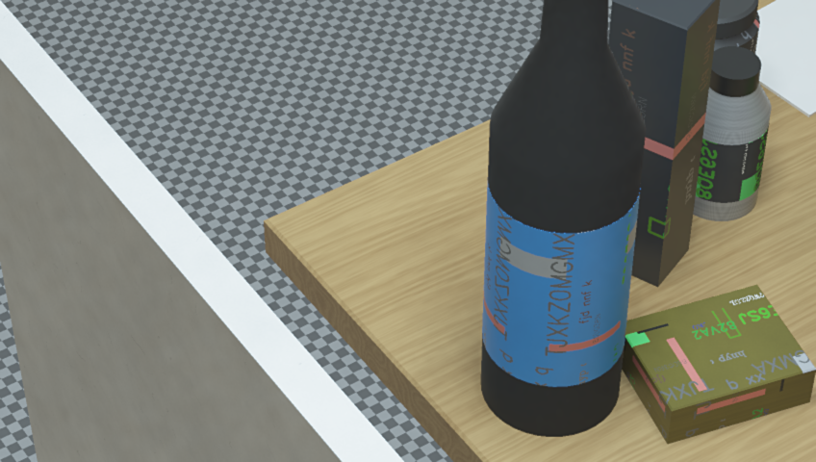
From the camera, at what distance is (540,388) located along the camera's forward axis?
1.103m

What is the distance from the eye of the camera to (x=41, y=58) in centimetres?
100.8

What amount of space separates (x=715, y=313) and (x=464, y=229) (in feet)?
0.552

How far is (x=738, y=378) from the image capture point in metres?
1.121

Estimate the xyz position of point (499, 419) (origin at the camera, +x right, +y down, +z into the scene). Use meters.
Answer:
(0.049, 0.101, 1.138)

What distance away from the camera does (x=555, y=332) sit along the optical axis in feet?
3.521

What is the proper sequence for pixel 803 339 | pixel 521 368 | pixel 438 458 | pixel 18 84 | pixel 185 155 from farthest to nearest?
pixel 185 155 > pixel 438 458 > pixel 803 339 > pixel 521 368 > pixel 18 84

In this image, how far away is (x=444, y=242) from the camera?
1.238 meters

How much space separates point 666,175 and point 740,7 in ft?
0.448

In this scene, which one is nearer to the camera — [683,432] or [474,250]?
[683,432]

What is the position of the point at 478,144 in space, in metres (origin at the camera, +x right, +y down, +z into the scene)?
(0.044, -0.053, 1.301)

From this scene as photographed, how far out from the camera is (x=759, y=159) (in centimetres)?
122.9

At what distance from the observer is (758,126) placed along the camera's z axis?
1.206 metres

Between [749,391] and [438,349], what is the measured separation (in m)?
0.174

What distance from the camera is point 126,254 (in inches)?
37.79

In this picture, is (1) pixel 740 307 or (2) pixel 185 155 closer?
(1) pixel 740 307

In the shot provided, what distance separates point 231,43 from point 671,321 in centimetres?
179.4
